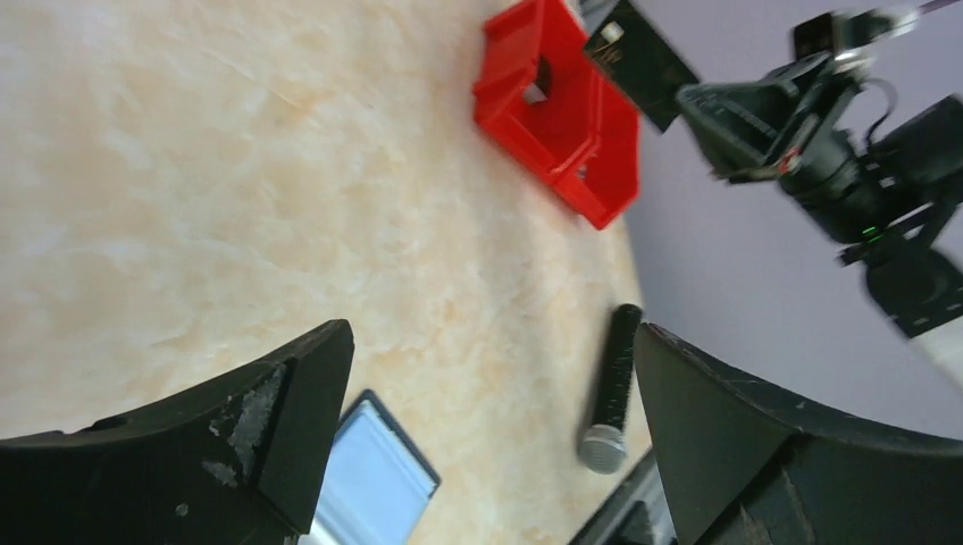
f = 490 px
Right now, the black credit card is 26.9 centimeters from the gripper tips.
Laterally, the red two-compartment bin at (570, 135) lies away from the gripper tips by 9.0 centimeters right.
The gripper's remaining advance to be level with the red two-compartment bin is 38.9 centimeters.
